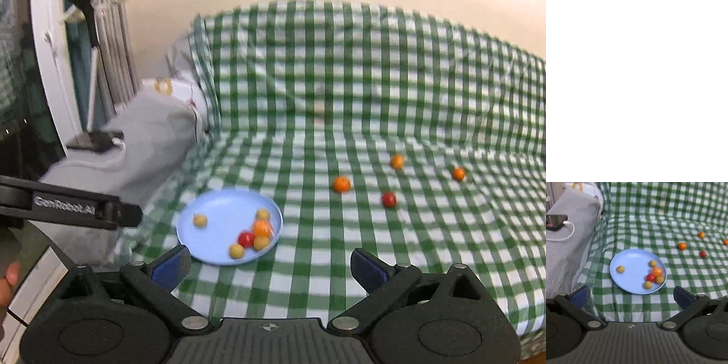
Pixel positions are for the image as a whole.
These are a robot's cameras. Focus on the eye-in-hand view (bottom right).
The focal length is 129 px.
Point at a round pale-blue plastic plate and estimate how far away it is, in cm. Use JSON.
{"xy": [632, 261], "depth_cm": 48.5}
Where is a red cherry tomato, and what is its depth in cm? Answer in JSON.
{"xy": [651, 277], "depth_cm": 41.7}
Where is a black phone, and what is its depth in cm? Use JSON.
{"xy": [547, 221], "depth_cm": 33.6}
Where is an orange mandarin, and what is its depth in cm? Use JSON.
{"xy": [657, 271], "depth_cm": 42.9}
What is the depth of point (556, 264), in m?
0.285
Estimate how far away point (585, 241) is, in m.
0.461
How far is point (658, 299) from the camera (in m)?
0.385
